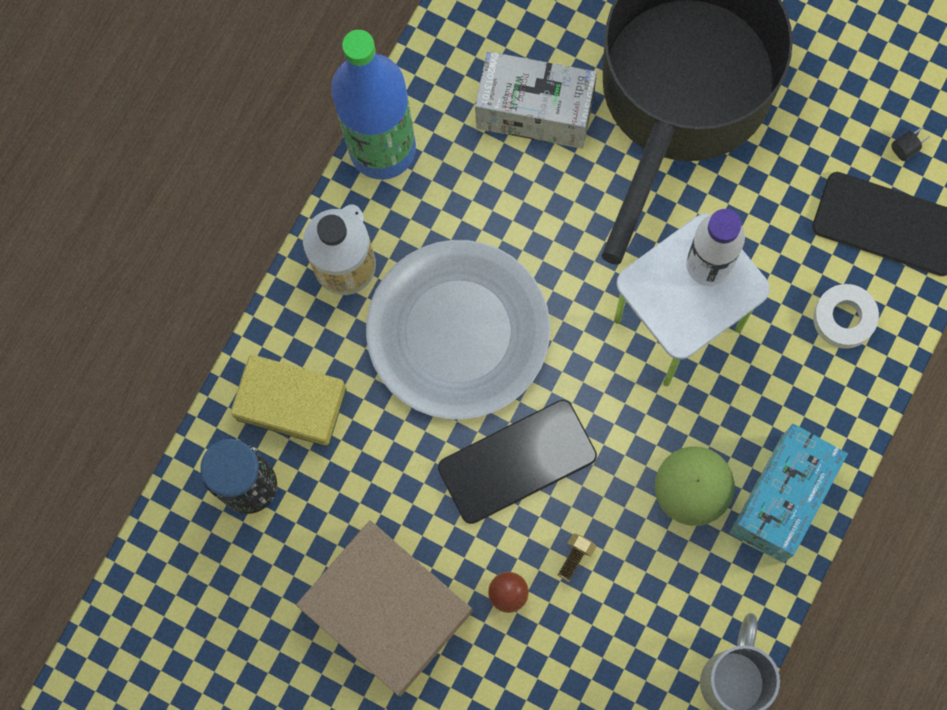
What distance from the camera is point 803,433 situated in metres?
1.806

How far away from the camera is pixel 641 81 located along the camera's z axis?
77.55 inches

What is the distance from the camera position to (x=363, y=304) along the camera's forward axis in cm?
192.7

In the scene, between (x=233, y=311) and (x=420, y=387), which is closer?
(x=420, y=387)

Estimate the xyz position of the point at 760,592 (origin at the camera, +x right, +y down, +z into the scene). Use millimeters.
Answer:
(304, 251, 1850)

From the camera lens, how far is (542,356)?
6.213 feet

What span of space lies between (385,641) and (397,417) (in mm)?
249

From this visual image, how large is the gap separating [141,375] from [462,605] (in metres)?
0.947

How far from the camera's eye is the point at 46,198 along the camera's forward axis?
264.8 cm

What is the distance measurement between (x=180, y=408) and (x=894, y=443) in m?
1.045

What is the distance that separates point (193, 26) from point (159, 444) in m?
0.655

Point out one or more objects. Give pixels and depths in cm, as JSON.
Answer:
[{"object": "bottle", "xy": [716, 248], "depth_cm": 163.4}, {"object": "sponge", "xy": [289, 400], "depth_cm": 186.7}]

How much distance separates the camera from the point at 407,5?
270.0cm

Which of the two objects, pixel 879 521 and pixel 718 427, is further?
pixel 879 521

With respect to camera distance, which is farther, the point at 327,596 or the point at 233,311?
the point at 233,311

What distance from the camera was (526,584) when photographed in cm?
183.1

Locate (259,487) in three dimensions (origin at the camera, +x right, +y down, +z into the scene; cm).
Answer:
(-21.9, 13.6, 178.2)

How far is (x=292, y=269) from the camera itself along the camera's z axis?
1938 mm
